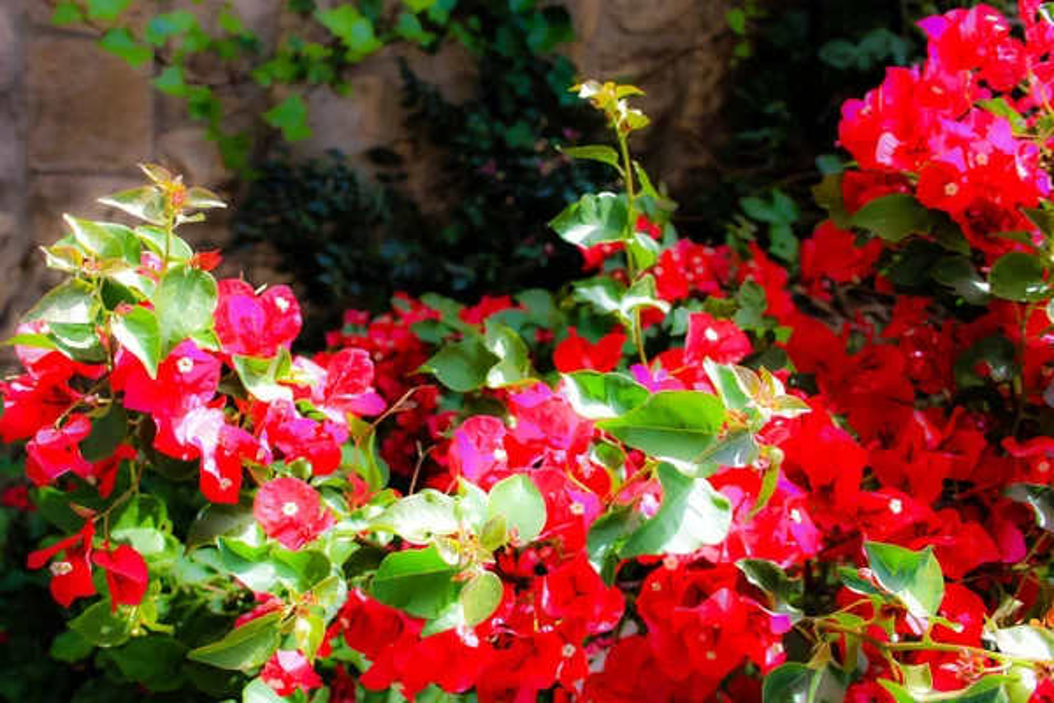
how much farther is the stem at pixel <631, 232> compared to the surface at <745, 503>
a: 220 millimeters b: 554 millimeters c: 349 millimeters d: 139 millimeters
d

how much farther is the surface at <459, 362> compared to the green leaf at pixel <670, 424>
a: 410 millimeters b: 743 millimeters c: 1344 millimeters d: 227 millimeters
d

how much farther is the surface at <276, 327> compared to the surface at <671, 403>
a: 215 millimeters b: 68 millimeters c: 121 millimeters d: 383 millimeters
c

